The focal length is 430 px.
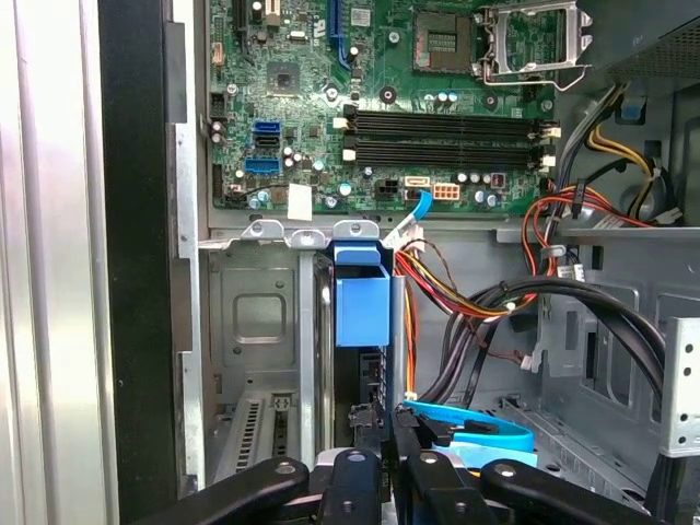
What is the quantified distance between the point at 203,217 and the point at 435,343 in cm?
19.2

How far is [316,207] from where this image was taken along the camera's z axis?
0.984 feet

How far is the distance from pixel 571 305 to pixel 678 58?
0.545 feet

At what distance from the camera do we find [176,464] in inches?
5.73

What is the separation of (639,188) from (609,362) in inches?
5.59

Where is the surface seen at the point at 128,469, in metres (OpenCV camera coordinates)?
(-0.074, 0.067, 0.143)

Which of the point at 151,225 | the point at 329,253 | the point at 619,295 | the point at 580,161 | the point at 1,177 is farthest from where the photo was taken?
the point at 580,161

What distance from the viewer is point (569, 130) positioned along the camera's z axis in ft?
1.084

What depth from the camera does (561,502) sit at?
0.310 feet

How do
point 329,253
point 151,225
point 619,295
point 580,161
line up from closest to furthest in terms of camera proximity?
point 151,225 → point 329,253 → point 619,295 → point 580,161

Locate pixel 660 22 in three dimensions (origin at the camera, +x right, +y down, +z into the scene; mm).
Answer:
(172, -136, 237)

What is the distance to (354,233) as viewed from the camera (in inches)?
6.41

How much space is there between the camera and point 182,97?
142 mm

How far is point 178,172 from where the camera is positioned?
0.143 meters

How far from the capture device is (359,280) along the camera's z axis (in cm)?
16.5

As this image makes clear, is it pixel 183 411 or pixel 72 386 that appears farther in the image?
pixel 72 386

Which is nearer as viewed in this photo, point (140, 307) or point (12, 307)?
point (140, 307)

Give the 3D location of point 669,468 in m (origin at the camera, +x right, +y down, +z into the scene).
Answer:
(0.153, 0.096, 0.205)

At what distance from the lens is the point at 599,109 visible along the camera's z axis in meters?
0.309

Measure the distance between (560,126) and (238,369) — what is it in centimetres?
28.9

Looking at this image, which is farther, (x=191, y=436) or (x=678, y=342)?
(x=678, y=342)

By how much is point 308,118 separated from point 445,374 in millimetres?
191

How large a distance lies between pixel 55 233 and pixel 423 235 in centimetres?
26.0
